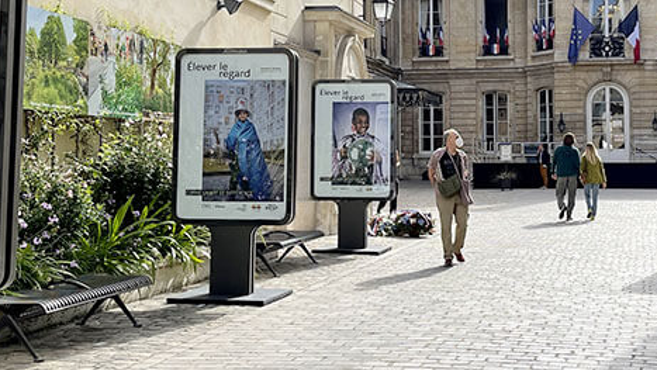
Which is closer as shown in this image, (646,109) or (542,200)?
(542,200)

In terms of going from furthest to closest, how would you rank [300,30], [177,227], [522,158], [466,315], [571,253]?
[522,158] → [300,30] → [571,253] → [177,227] → [466,315]

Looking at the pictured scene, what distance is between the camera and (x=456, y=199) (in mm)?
12147

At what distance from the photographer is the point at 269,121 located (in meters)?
9.31

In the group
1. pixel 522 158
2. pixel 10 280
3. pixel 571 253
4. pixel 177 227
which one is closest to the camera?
pixel 10 280

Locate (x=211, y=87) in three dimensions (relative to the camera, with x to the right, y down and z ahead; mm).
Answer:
(-1008, -851, 9404)

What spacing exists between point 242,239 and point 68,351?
90.8 inches

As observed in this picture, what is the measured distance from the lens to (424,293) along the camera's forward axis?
9.76m

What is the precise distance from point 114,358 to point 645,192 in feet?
79.7

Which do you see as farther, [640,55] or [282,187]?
[640,55]

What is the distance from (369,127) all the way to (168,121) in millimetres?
2510

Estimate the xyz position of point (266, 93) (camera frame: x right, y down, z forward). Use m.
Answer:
(-0.53, -0.80, 9.35)

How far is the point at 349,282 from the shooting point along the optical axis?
35.1ft

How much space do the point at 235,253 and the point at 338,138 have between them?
4.52 metres

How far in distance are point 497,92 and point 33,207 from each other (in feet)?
114

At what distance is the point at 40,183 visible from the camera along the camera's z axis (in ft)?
27.9

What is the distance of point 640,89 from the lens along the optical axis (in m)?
38.0

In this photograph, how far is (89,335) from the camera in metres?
7.78

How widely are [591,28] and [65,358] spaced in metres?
33.5

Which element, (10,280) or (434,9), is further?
(434,9)

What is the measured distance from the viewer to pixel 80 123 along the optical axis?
10666 millimetres

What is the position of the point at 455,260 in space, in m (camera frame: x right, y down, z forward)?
(1.47, 0.88, 12.42)

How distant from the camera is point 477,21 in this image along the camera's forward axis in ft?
137
